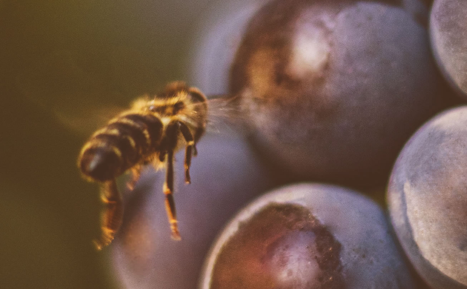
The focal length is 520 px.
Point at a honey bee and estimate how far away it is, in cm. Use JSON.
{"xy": [143, 149], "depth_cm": 4.1}
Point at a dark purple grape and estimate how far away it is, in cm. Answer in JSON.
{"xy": [306, 243], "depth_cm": 3.7}
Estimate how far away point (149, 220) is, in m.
0.044
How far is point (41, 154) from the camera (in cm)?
5.6
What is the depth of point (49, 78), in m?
0.049
